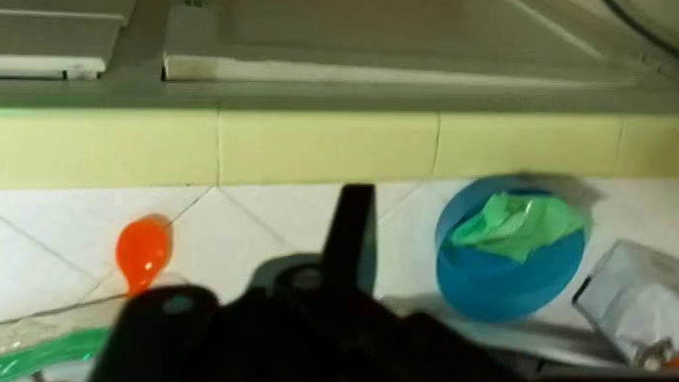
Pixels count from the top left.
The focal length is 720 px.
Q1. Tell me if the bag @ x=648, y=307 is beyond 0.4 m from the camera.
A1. Yes.

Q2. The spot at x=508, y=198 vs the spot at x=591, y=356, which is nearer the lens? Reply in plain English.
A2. The spot at x=508, y=198 is closer.

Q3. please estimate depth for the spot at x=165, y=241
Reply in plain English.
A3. About 0.519 m from the camera.

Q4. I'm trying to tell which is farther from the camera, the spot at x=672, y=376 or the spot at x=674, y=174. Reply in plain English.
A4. It's the spot at x=674, y=174.

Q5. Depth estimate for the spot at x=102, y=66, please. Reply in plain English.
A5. Approximately 0.554 m.

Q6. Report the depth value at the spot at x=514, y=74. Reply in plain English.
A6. It's 0.593 m away.

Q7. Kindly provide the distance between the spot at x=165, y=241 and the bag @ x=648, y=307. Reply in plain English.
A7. Approximately 0.379 m.

